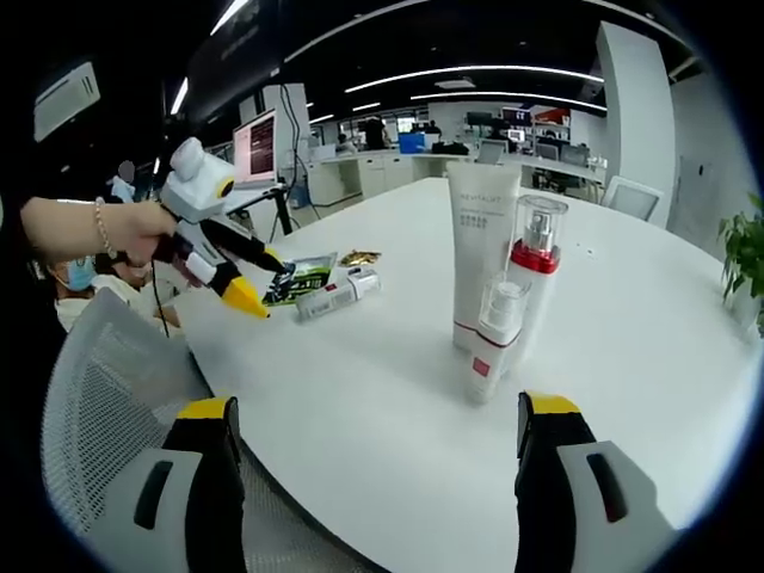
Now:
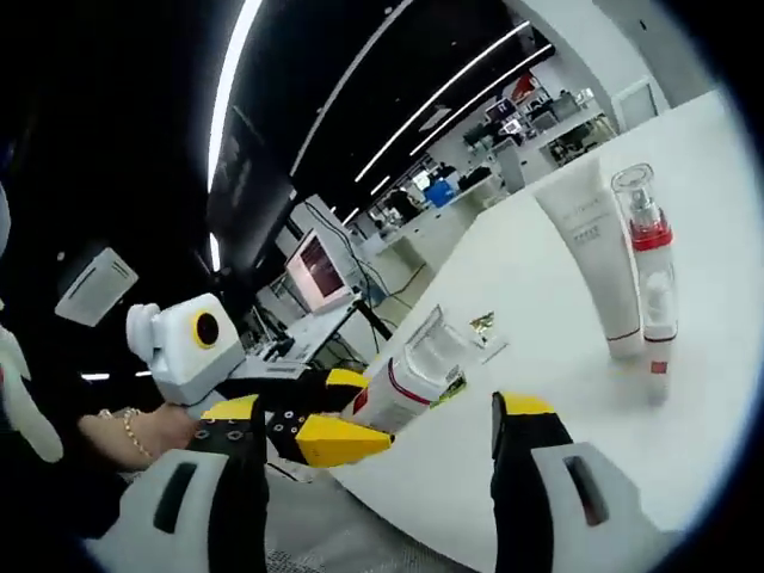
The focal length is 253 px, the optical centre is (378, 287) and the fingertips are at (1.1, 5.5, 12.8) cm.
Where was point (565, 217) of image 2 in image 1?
[463, 196]
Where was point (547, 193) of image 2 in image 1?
[460, 170]
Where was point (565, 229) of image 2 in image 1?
[457, 205]
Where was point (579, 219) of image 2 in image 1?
[474, 204]
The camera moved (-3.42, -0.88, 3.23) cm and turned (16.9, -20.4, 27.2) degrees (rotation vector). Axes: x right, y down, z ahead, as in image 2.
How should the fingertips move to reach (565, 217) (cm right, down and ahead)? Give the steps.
Same point in image 1: (463, 196)
Lens distortion: too large to triangulate
Depth by eye ≈ 14.1 cm
Right of the camera ≈ 13.5 cm
Down from the camera ≈ -5.0 cm
Offset = (right, down, depth) − fingertips = (13.5, -5.0, 14.1) − (1.1, 5.5, 12.8) = (12.4, -10.5, 1.3) cm
If I closed now, would that point be between the fingertips? no
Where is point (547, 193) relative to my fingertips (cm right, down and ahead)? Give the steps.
Same point in image 1: (460, 170)
Lens distortion: too large to triangulate
Depth by eye ≈ 14.3 cm
Right of the camera ≈ 12.1 cm
Down from the camera ≈ -6.7 cm
Offset = (right, down, depth) − fingertips = (12.1, -6.7, 14.3) − (1.1, 5.5, 12.8) = (11.0, -12.2, 1.5) cm
If I closed now, would that point be between the fingertips? no
